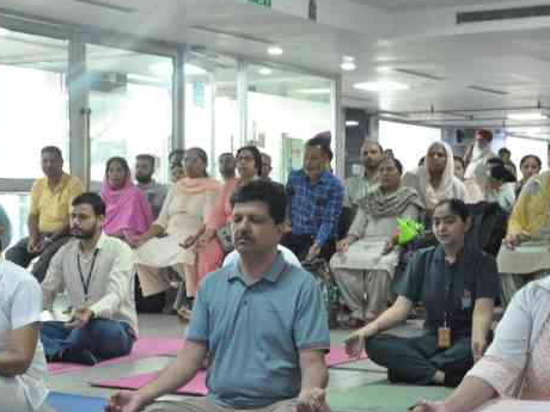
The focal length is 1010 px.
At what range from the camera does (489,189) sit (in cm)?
1014

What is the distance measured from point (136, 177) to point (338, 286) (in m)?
2.65

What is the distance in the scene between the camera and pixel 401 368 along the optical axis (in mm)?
5281

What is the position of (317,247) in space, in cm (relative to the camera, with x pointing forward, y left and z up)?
(779, -33, -32)

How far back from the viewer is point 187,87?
11405 mm

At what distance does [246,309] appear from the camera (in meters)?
3.48

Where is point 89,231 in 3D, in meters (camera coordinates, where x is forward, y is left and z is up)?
(5.78, 1.06, -0.14)

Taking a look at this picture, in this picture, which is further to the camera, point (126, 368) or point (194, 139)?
point (194, 139)

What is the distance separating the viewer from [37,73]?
9772mm

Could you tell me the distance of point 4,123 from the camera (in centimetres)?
946

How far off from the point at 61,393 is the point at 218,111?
290 inches

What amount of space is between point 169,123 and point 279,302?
25.8 ft

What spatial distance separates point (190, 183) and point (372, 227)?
1685 millimetres

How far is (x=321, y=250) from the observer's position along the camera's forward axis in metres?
7.94

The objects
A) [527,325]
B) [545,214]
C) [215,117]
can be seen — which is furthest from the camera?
[215,117]

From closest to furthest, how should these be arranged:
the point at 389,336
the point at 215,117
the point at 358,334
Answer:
the point at 358,334
the point at 389,336
the point at 215,117

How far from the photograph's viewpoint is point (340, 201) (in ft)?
26.0

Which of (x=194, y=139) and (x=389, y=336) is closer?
(x=389, y=336)

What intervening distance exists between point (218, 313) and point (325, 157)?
14.6 feet

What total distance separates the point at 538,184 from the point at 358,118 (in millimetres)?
13348

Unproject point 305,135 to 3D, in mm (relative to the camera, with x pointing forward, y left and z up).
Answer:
(14295, -430, 994)

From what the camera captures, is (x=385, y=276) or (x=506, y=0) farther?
(x=506, y=0)

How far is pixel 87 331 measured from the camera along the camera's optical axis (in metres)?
6.00
